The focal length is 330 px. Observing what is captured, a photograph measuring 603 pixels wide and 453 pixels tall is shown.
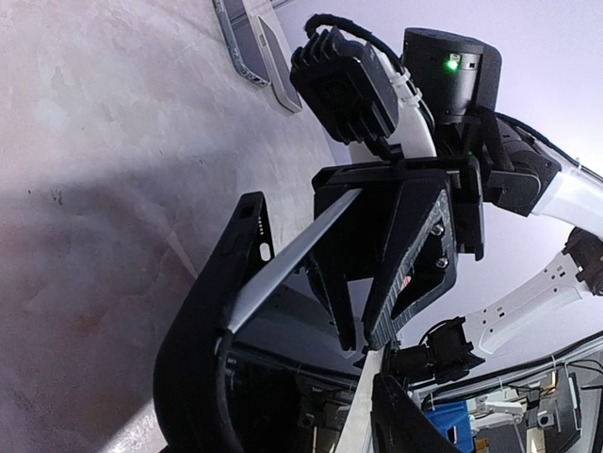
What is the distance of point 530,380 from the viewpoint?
0.618 m

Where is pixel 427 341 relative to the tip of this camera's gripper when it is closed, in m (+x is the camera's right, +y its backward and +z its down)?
(0.204, -0.407, 0.136)

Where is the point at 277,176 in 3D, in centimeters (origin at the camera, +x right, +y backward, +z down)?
(-2.4, -32.1, -4.9)

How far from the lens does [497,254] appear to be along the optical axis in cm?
62.2

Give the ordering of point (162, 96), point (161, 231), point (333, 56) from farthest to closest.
point (162, 96) → point (161, 231) → point (333, 56)

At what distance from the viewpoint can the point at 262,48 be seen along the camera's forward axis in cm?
40.0

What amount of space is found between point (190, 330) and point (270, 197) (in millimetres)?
226

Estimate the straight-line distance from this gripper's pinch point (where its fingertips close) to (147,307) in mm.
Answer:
78

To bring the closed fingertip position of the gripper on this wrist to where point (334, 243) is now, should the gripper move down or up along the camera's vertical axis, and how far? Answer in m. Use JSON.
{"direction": "up", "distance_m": 0.044}

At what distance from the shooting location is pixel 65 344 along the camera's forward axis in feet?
0.290

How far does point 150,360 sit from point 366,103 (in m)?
0.142

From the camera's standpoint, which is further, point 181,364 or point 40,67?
point 40,67

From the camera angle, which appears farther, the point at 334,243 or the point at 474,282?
the point at 474,282

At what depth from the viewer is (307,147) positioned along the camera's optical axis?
463 mm

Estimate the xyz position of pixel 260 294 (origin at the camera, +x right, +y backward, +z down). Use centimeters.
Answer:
(-1.0, -7.8, 1.6)

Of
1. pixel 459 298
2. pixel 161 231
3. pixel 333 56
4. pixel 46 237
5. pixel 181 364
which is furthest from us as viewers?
pixel 459 298

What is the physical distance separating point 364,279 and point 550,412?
0.948 m

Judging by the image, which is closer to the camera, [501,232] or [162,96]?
[162,96]

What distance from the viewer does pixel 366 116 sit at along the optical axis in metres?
0.142

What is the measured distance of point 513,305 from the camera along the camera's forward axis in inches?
17.31

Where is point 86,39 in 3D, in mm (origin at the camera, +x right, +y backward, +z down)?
(-112, -128, -97)

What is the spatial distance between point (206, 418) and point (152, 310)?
0.092 meters

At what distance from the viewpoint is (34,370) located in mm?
74

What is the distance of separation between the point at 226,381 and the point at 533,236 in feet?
2.402

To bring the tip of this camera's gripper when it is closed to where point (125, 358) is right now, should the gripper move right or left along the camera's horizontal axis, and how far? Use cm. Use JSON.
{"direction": "left", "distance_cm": 7.0}

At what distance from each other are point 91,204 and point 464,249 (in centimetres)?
18.9

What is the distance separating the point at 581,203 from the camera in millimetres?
234
